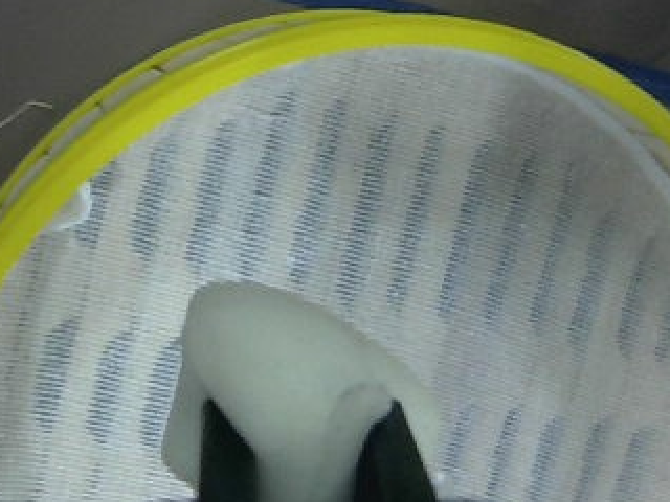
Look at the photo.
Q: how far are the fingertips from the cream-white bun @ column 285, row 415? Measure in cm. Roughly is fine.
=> Looks like 2 cm.
